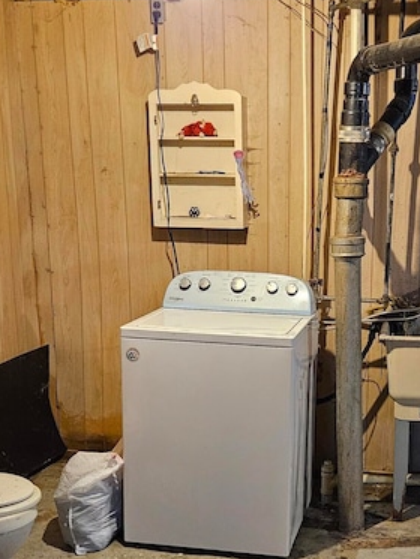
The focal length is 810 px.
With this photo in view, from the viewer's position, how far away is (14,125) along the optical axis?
4.09 metres

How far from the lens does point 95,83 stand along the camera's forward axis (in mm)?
4061

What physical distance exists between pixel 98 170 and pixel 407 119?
4.97 ft

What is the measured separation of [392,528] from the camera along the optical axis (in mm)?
3357

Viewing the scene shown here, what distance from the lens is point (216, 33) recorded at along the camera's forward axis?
387 centimetres

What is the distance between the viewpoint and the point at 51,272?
423 centimetres

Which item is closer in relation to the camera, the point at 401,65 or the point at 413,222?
the point at 401,65

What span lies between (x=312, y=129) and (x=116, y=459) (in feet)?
5.62

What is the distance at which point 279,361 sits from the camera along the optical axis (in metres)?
3.00

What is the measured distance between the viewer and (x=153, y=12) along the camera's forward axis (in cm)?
389

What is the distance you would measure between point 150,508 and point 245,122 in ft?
5.95

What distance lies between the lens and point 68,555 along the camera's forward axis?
10.5 ft

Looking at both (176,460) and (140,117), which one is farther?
(140,117)

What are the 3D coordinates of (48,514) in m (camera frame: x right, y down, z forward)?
(-0.72, 1.06, 3.60)

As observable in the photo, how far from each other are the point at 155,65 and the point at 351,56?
942mm

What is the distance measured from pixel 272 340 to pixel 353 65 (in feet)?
3.76

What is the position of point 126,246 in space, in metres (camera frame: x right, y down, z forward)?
(-0.40, -0.15, 4.11)

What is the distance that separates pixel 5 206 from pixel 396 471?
2.21 metres

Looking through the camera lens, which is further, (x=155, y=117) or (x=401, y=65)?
(x=155, y=117)

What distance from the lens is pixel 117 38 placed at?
4.01 metres

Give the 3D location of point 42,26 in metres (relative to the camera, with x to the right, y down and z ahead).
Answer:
(-0.77, -1.17, 4.10)
